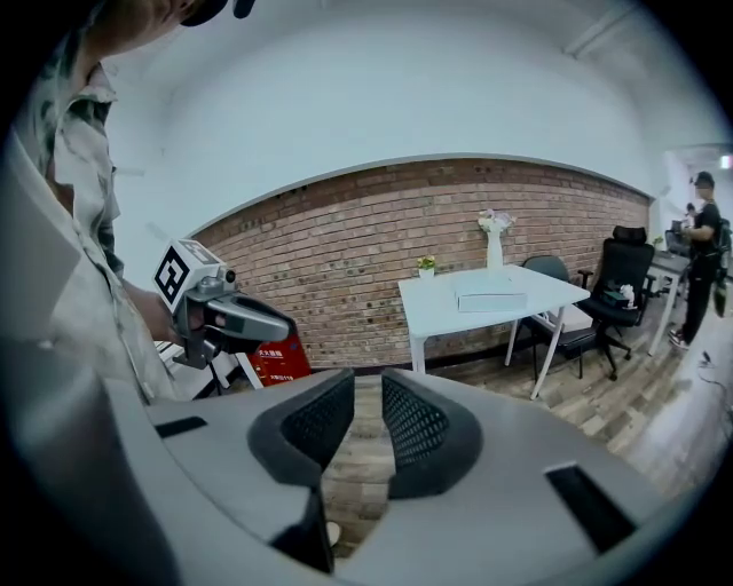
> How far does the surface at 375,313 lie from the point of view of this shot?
approximately 120.5 cm
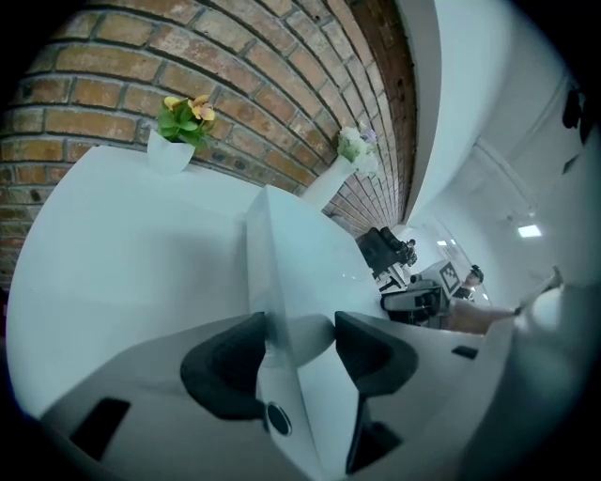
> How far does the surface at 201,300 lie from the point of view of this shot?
approximately 13.2 cm
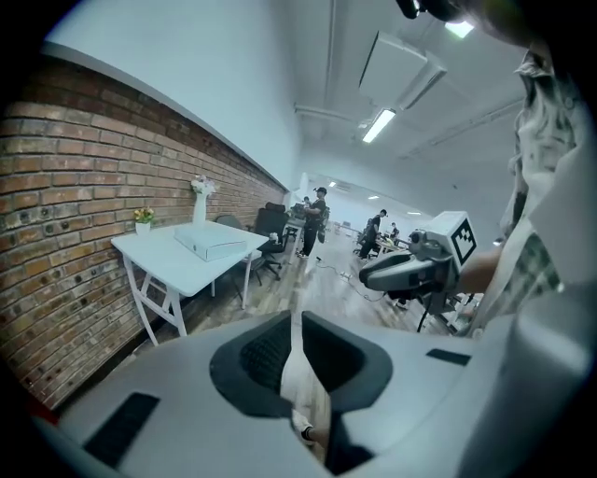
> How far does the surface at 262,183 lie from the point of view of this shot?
approximately 223.0 cm
